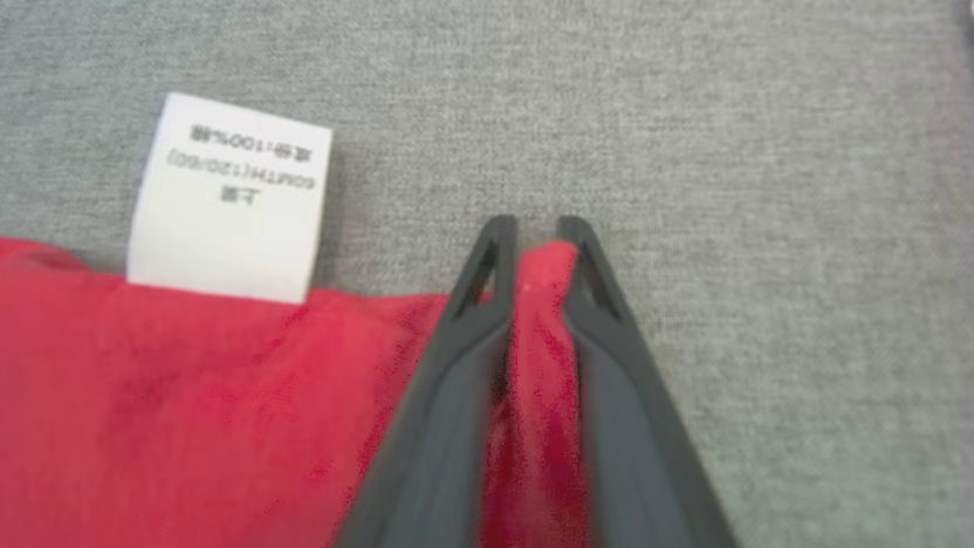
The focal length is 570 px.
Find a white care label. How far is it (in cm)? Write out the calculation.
Position in the image: (239, 162)
Endpoints: (213, 293), (250, 110)
Apparent size = √((250 − 213)² + (293 − 110)²) = 187 px
Physical size ≈ 2.9 cm
Depth = focal length × physical size ÷ apparent size = 570 × 2.9 ÷ 187 = 8.8 cm
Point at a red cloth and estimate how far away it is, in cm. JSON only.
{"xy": [88, 439], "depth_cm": 8.1}
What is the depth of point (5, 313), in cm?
8.5
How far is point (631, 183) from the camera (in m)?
0.106
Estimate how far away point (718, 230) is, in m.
0.102
